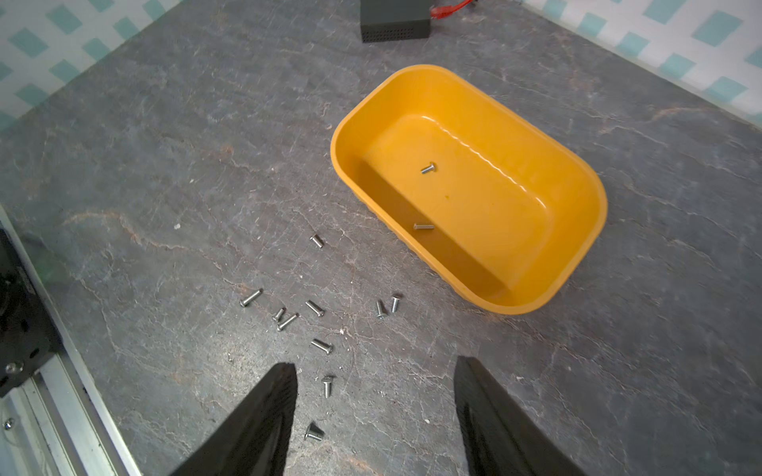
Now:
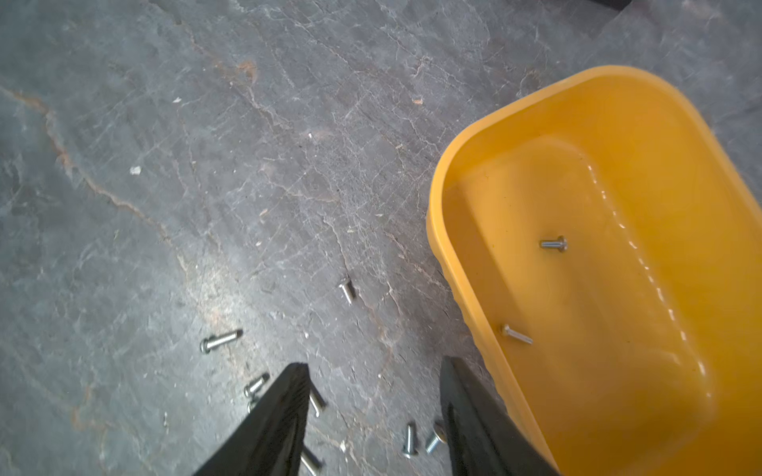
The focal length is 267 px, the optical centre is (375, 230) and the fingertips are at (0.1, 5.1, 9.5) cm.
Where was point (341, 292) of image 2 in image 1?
[314, 244]
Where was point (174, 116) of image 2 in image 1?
[192, 189]
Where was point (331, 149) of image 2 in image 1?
[286, 171]
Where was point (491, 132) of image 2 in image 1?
[357, 121]
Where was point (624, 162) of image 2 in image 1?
[448, 111]
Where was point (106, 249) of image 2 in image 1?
[171, 275]
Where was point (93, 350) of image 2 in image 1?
[176, 334]
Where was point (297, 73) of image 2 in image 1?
[256, 140]
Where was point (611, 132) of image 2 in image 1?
[434, 99]
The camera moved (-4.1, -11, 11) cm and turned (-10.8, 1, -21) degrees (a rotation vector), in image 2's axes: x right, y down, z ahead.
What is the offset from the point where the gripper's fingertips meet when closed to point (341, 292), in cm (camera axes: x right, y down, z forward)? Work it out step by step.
In image 1: (314, 244)
Lens distortion: small
Corrected for the turn = (314, 244) rotated by (10.8, -1, 21) degrees = (316, 170)
Shift in y = 170 - 292 = -122 px
Pixels from centre = 170 - 230 = -60 px
Depth = (focal length × move down - pixels from centre × move ahead) / shift = (267 × (-11) - (-60) × 11) / (-122) = (-2937 - (-660)) / (-122) = -2277 / (-122) = 18.7 cm
Right of the camera ≈ -2.4 cm
Down from the camera ≈ 4.1 cm
Offset = (right, down, depth) - fingertips = (-2.4, 4.1, 18.7) - (0.1, 5.1, 9.5) = (-2.5, -1.0, 9.2) cm
If I closed now, would that point be between the fingertips? no
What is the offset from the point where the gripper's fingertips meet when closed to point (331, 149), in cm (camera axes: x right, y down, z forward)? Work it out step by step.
In image 1: (286, 171)
Lens distortion: small
Corrected for the turn = (286, 171) rotated by (10.8, -1, 21) degrees = (313, 84)
Shift in y = 84 - 149 = -65 px
Pixels from centre = 84 - 230 = -146 px
Depth = (focal length × move down - pixels from centre × move ahead) / shift = (267 × (-11) - (-146) × 11) / (-65) = (-2937 - (-1606)) / (-65) = -1331 / (-65) = 20.5 cm
Right of the camera ≈ -3.4 cm
Down from the camera ≈ -5.8 cm
Offset = (right, down, depth) - fingertips = (-3.4, -5.8, 20.5) - (0.1, 5.1, 9.5) = (-3.5, -10.9, 11.0) cm
If I closed now, would that point be between the fingertips? no
